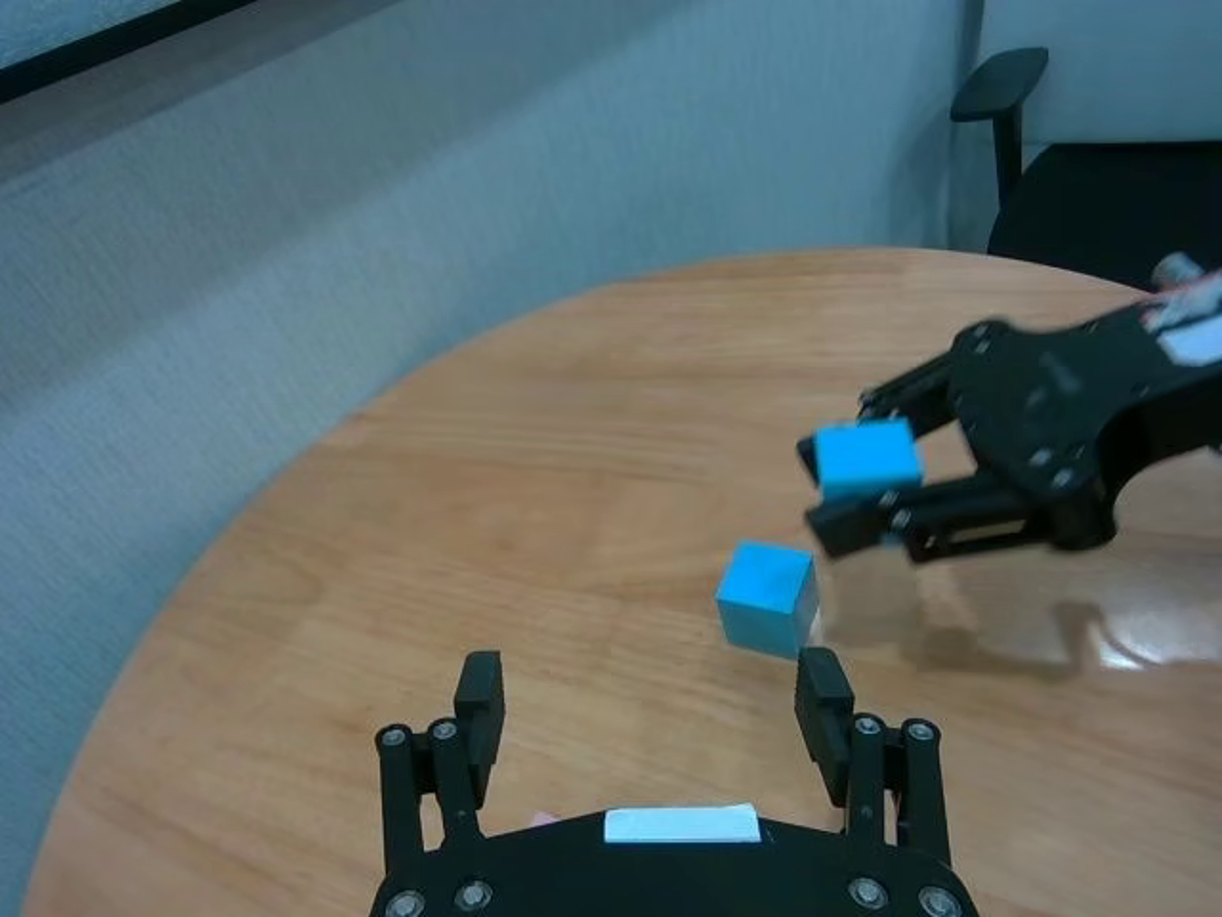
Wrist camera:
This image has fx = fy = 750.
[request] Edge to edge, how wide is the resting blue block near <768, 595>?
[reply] 0.040 m.
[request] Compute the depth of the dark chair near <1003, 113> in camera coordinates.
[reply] 0.990 m.
